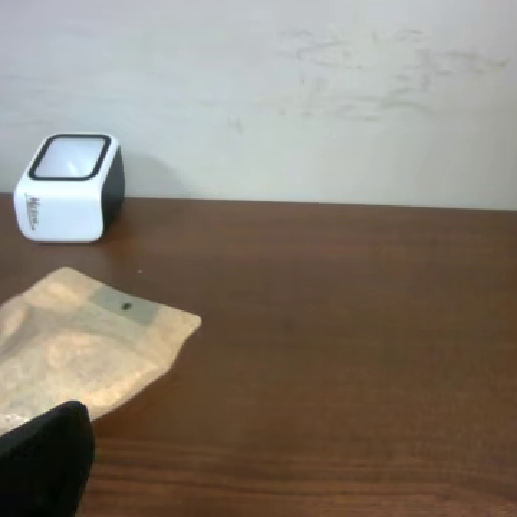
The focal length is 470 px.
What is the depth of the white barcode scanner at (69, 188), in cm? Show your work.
Physical size ≈ 11.7 cm
Opposite edges: (16, 188), (124, 188)
Size in the image = 124 - 16 = 108 px
Distance = focal length × physical size / size in the image = 470 × 11.7 / 108 = 50.9 cm
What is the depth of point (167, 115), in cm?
58.3
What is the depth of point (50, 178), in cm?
49.8
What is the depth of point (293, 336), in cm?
38.4
